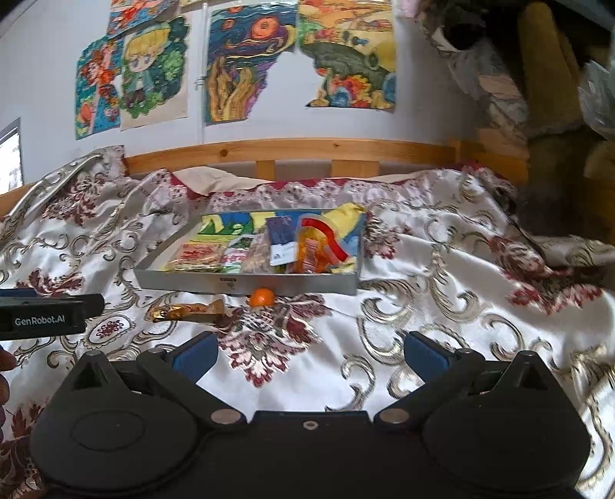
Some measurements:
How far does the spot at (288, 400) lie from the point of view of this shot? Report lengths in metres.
0.222 metres.
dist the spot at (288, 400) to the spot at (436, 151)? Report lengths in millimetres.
676 millimetres or so.
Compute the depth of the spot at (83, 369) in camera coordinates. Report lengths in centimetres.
Somewhere near 6.3 centimetres.
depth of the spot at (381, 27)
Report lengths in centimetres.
Estimated at 56.5 centimetres.
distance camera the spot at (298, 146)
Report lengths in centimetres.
Looks like 66.7 centimetres.
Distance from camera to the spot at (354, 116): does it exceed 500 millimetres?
yes
